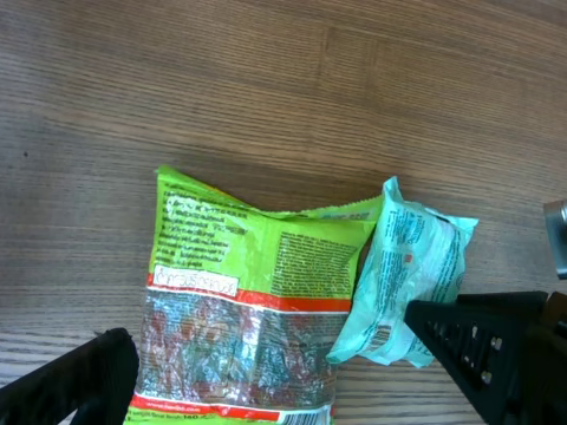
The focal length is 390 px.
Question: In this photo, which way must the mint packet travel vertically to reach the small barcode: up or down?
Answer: down

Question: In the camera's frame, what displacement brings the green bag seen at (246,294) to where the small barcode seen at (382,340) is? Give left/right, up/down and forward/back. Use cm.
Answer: 8.4 centimeters right / 3.3 centimeters down / 1.6 centimeters forward

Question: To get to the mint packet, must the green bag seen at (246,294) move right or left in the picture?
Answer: right

